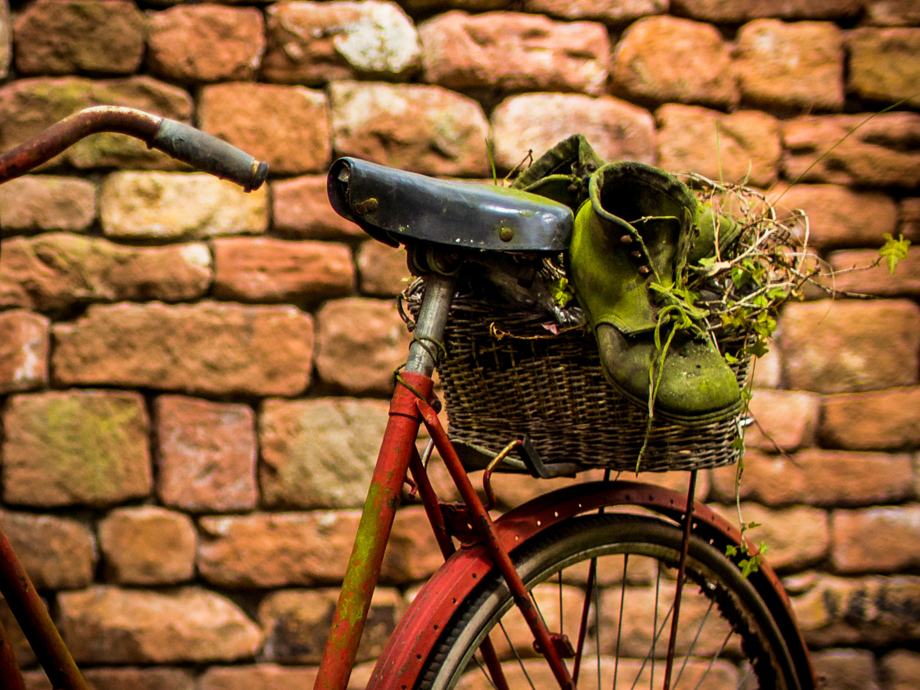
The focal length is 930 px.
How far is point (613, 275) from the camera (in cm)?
91.9
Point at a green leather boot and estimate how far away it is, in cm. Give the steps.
Location: (625, 299)
Edges: (607, 165), (686, 424)
Size in pixels = √((686 − 607)² + (424 − 165)²) = 271 px
Physical size ≈ 26.8 cm
Depth = focal length × physical size / size in pixels = 930 × 26.8 / 271 = 92.0 cm
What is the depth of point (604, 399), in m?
0.98
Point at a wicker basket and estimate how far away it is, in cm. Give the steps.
Location: (558, 397)
Edges: (409, 305), (729, 463)
Size in pixels = √((729 − 409)² + (463 − 305)²) = 357 px
Physical size ≈ 38.4 cm
Depth = focal length × physical size / size in pixels = 930 × 38.4 / 357 = 100.0 cm
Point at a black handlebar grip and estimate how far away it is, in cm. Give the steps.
Location: (209, 154)
Edges: (157, 131), (264, 179)
Size in pixels = √((264 − 157)² + (179 − 131)²) = 117 px
Physical size ≈ 10.5 cm
Depth = focal length × physical size / size in pixels = 930 × 10.5 / 117 = 83.5 cm
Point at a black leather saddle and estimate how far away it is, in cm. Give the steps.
Location: (444, 210)
Edges: (328, 190), (570, 232)
Size in pixels = √((570 − 328)² + (232 − 190)²) = 246 px
Physical size ≈ 24.2 cm
Depth = focal length × physical size / size in pixels = 930 × 24.2 / 246 = 91.5 cm
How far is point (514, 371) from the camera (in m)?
0.99
